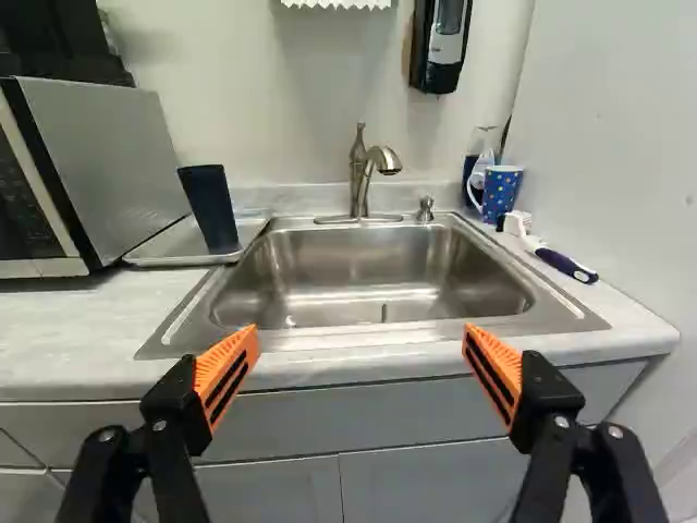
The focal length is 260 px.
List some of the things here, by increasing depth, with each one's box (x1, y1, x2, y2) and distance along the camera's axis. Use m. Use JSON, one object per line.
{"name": "dark blue cup", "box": [178, 165, 240, 254], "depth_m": 0.516}
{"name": "black soap dispenser", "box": [409, 0, 473, 95], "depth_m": 0.562}
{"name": "drying tray", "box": [123, 209, 271, 268], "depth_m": 0.593}
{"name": "silver faucet", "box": [314, 122, 403, 224], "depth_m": 0.614}
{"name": "blue and white brush", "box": [498, 210, 599, 284], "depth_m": 0.621}
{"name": "blue polka dot mug", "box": [467, 166, 524, 224], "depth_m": 0.655}
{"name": "silver faucet", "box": [415, 195, 435, 224], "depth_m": 0.742}
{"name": "clear plastic bottle", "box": [461, 126, 499, 208], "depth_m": 0.745}
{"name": "stainless steel sink", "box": [136, 214, 608, 358], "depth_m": 0.752}

